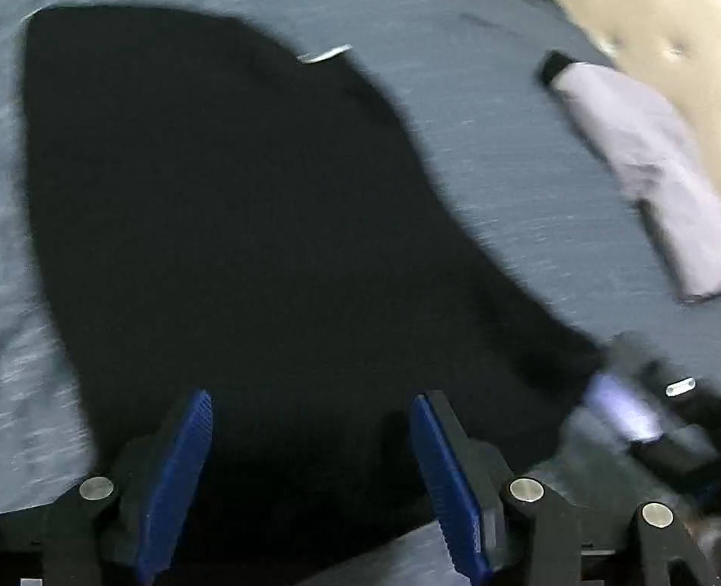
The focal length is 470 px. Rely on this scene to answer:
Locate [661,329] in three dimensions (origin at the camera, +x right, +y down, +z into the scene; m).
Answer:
(0.298, 0.038, 0.397)

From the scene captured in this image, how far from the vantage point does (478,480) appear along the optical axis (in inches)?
3.21

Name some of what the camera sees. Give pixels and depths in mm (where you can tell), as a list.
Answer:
- tufted headboard (689, 4)
- black garment (233, 226)
- pillow (658, 179): 451 mm

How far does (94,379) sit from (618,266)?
44.0cm

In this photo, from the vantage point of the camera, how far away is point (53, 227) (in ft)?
0.583

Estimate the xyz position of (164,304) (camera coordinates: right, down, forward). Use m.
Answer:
(-0.081, 0.005, 0.185)

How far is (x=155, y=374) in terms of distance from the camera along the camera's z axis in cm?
17.1

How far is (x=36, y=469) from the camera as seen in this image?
0.476 ft

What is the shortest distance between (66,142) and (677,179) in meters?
0.597

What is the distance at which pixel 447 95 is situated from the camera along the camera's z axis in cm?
42.0

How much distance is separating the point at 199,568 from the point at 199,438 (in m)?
0.096

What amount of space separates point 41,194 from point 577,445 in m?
0.343

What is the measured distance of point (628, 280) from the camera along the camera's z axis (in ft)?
1.339

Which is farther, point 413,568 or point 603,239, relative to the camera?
point 603,239

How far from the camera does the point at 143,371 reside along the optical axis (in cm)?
16.9

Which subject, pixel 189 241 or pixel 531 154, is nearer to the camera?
pixel 189 241

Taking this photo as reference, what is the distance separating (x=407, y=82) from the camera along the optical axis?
39.6cm

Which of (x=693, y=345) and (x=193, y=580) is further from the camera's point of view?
(x=693, y=345)
